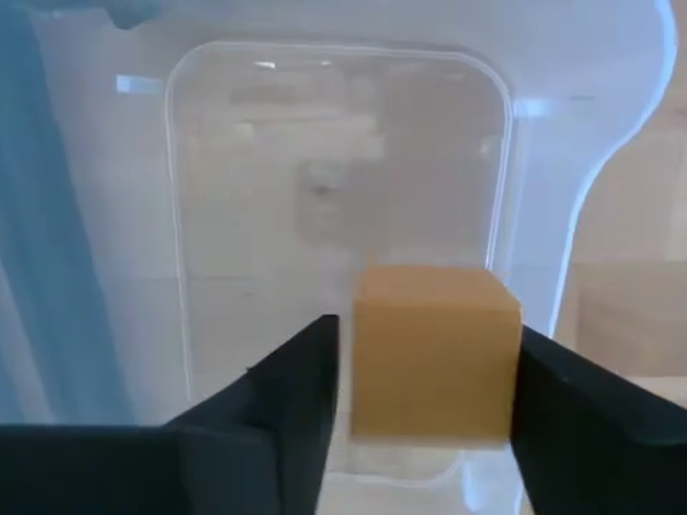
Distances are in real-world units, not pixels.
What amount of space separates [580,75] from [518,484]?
17.2 centimetres

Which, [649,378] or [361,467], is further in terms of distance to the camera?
[361,467]

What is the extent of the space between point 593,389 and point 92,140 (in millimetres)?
189

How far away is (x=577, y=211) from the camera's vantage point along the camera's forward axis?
0.550 ft

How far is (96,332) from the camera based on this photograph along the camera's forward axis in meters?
0.208

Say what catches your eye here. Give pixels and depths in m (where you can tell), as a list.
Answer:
- orange block [430, 352]: 0.085 m
- clear bin [337, 172]

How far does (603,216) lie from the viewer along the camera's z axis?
0.546 ft

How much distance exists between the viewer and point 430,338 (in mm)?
85

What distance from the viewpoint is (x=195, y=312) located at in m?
0.199

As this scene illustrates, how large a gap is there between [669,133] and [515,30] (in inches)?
2.56

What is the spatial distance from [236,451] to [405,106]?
0.465 feet

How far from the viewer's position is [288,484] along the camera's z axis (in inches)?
2.81

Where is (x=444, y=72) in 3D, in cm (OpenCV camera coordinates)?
(3.6, -6.5, 16.2)

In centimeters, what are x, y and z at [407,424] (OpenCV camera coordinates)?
(1.2, 3.2, 8.9)

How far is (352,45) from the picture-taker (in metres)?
0.163

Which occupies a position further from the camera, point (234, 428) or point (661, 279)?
point (661, 279)

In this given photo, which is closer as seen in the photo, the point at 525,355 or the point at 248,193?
the point at 525,355

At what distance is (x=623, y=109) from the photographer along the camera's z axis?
6.14 inches
